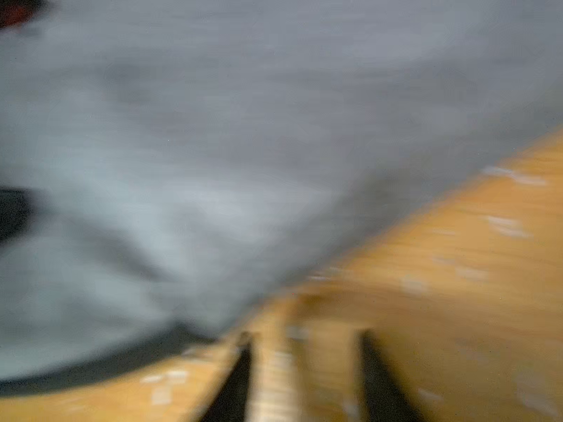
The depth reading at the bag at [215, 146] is 0.100 meters.
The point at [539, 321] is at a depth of 0.080 meters.
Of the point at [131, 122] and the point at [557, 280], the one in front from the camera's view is the point at [557, 280].
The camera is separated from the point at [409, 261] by 0.102 meters.
